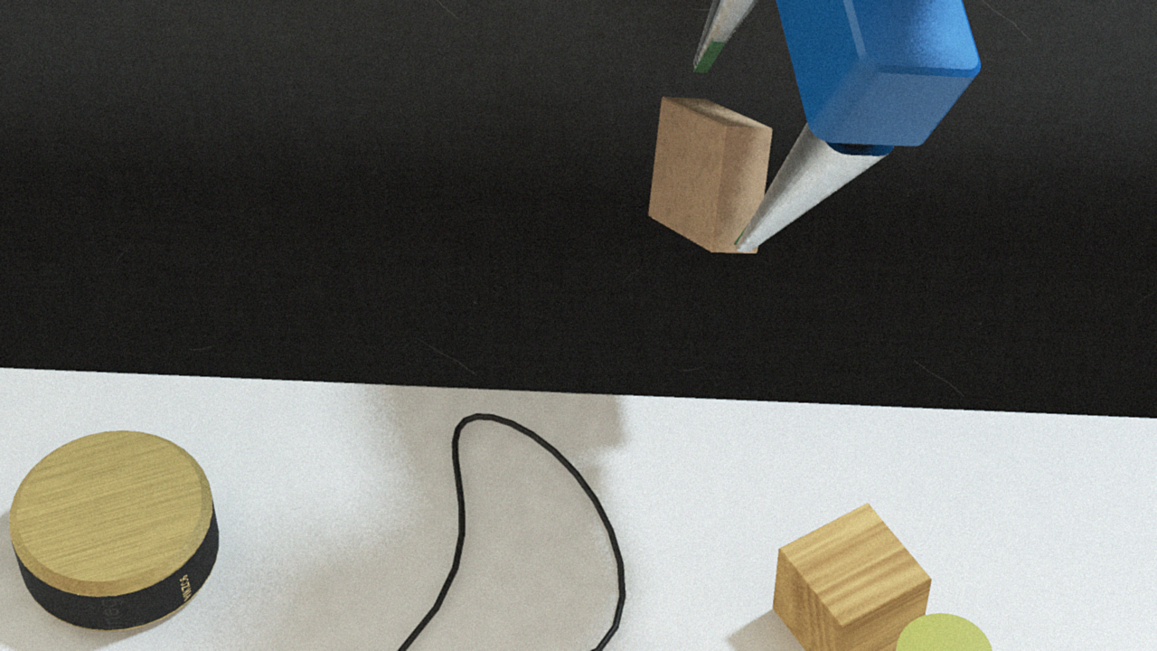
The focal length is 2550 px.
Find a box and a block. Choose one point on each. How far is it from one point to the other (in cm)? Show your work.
Box: at (708, 172), depth ≈ 106.4 cm
Block: at (849, 585), depth ≈ 103.1 cm
Offset across the image ≈ 17.8 cm
Depth offset = 106.4 − 103.1 = 3.3 cm
Total distance = √(offset across the image² + depth offset²) = √(17.8² + 3.3²) = 18.1 cm
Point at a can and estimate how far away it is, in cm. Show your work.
Position in the image: (115, 530)
Edge pixels: (15, 553), (214, 508)
Size in the image = √((214 − 15)² + (553 − 508)²) = 204 px
Actual size ≈ 8.4 cm
Depth = focal length × actual size / size in the image = 2550 × 8.4 / 204 = 105.0 cm
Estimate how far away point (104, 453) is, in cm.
108.5
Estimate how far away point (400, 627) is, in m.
1.071
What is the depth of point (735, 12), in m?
1.065
